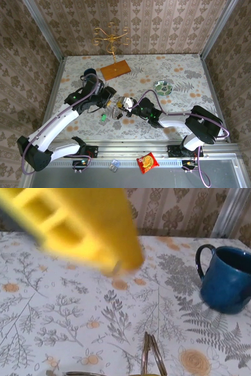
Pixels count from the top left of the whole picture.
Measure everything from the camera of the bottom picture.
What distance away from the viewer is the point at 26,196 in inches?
2.92

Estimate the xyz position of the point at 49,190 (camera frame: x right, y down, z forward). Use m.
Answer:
(-0.021, -0.025, 0.072)

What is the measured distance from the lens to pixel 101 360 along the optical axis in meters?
0.29

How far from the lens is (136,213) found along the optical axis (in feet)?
2.17

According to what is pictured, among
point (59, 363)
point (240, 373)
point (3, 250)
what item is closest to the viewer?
point (59, 363)

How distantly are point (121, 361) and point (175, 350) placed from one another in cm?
7.7

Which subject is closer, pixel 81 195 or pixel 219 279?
pixel 81 195

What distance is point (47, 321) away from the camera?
33.0cm

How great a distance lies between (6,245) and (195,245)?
1.366 ft

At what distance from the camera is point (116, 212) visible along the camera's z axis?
0.10 metres

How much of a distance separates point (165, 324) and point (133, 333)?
2.12 inches

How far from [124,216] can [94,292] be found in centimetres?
30.6

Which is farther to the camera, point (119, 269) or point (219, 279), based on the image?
point (219, 279)

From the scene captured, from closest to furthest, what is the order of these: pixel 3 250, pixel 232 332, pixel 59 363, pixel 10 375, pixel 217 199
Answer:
pixel 10 375, pixel 59 363, pixel 232 332, pixel 3 250, pixel 217 199

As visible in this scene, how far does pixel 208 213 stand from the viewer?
2.415 feet

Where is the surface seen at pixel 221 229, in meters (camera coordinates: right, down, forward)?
(0.295, -0.161, 0.768)

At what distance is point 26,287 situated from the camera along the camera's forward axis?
37.8 cm

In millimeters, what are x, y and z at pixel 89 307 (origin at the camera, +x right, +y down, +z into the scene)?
(-52, 37, 365)

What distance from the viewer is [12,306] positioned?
1.117ft

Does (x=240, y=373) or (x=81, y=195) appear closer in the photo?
(x=81, y=195)

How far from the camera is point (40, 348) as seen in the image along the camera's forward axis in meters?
0.29

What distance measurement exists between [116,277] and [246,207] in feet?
1.62

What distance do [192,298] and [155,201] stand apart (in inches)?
12.90
